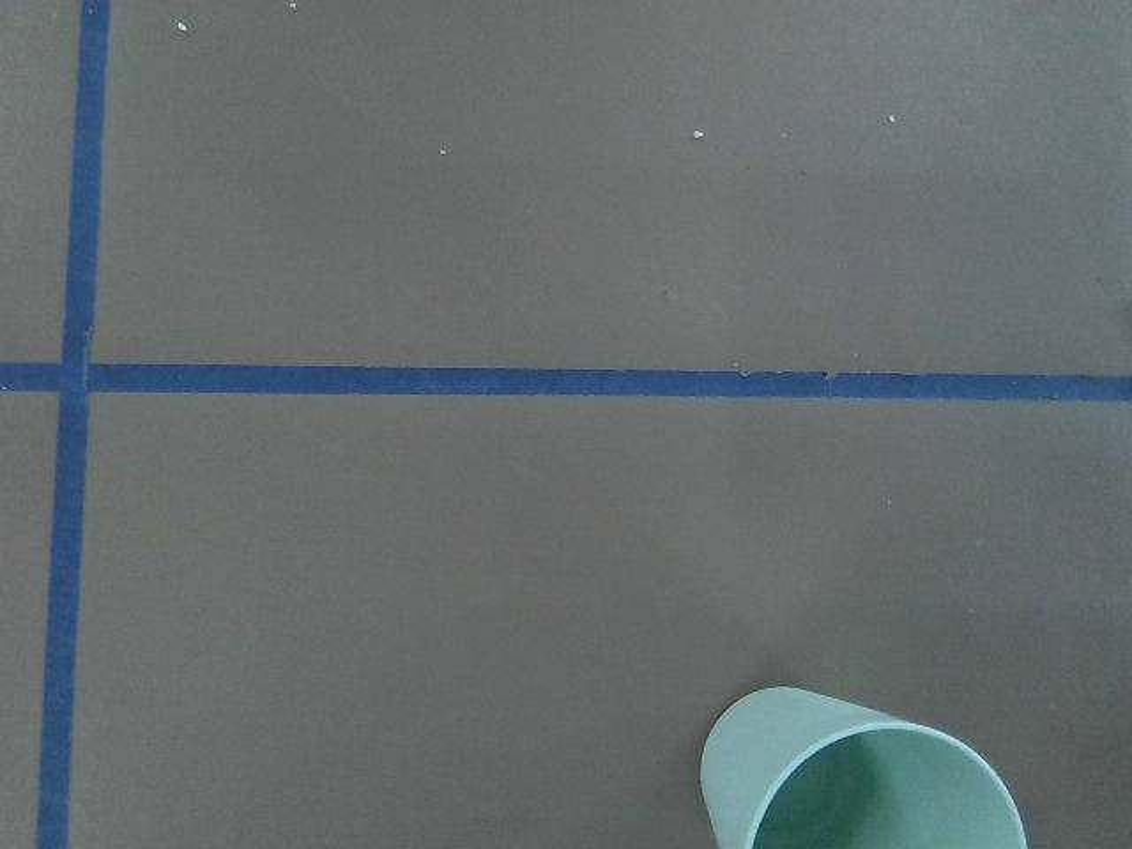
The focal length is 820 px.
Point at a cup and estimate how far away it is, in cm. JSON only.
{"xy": [768, 795], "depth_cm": 21.7}
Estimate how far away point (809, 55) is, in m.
0.307
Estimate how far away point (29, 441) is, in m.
0.274
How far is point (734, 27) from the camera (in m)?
0.305
